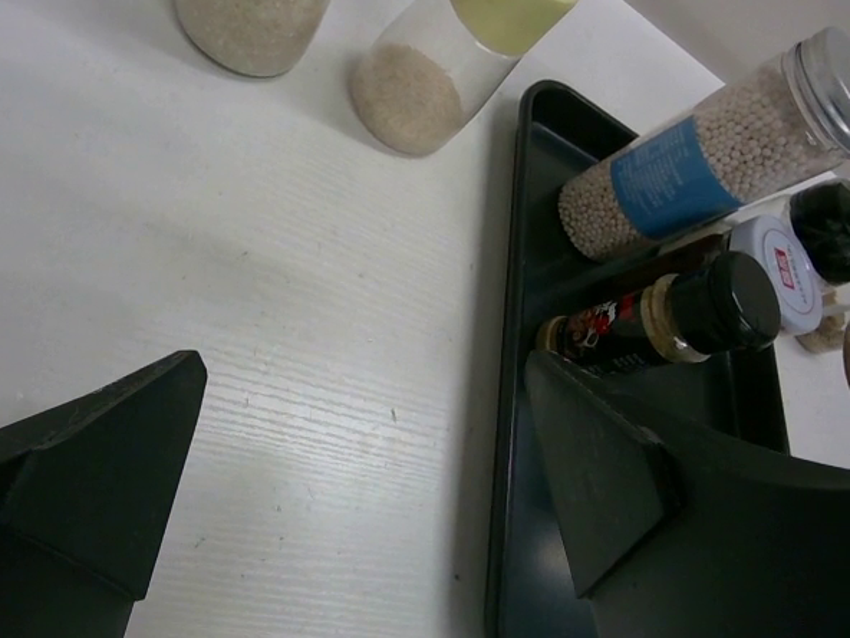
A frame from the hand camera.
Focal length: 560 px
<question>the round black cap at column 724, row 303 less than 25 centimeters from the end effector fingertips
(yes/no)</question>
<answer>Yes</answer>
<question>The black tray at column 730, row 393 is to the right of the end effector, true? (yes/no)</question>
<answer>Yes</answer>
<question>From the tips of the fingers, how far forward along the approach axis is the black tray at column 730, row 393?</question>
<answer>Approximately 0.115 meters</answer>
